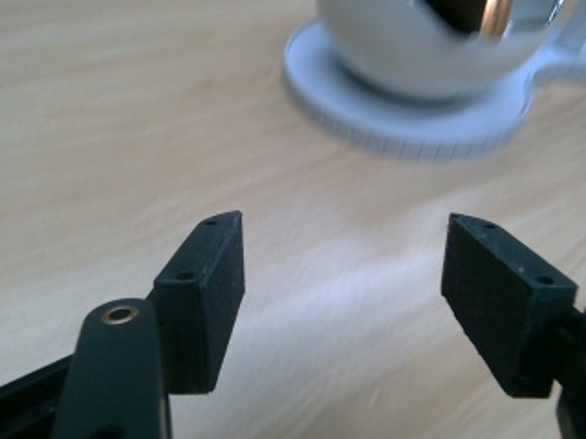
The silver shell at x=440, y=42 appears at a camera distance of 19 centimetres.
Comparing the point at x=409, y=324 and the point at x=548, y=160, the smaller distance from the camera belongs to the point at x=409, y=324.
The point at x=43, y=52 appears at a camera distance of 28 centimetres.
